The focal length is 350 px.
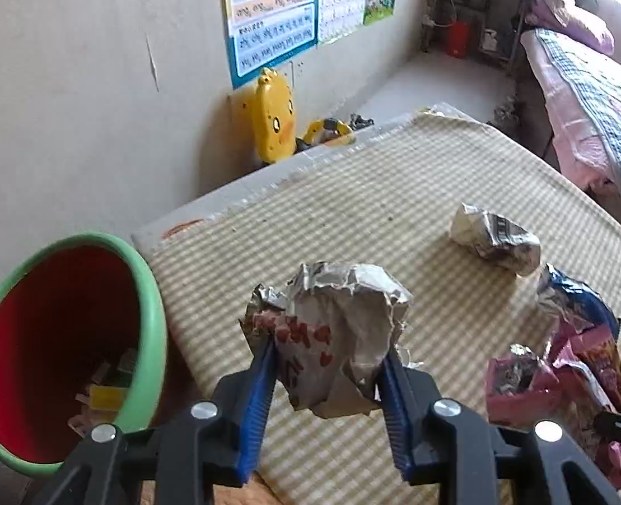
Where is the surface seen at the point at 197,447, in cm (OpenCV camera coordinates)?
(-2.5, 4.2, 6.3)

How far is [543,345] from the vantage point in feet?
0.832

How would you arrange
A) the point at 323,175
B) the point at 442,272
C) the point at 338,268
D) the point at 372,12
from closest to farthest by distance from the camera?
the point at 338,268
the point at 442,272
the point at 323,175
the point at 372,12

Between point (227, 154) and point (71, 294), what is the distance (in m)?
0.517

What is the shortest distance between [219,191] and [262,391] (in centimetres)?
32.5

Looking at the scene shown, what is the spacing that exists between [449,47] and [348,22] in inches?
57.47

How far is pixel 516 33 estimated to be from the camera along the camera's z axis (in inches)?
67.29

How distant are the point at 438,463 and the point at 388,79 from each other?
1.901 metres

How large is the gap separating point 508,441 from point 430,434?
0.020 m

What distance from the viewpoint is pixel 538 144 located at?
1021mm

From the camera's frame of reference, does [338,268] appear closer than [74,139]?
Yes

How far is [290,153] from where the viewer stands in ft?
2.838

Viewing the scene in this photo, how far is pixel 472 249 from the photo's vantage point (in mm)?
319

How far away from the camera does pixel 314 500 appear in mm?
188

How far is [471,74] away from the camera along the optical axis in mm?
1824

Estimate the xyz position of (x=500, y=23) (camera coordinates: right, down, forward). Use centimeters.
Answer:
(136.7, -169.6, 183.3)

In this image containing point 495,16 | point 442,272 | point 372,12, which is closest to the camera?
point 442,272

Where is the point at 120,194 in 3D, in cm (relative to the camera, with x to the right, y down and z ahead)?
(-32.8, -10.0, 52.5)

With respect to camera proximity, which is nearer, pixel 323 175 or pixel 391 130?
pixel 323 175

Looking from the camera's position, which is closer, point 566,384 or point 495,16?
point 566,384

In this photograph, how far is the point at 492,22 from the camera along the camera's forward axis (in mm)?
1851

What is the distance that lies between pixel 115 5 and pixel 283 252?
0.444 meters

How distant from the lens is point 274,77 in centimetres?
69.7
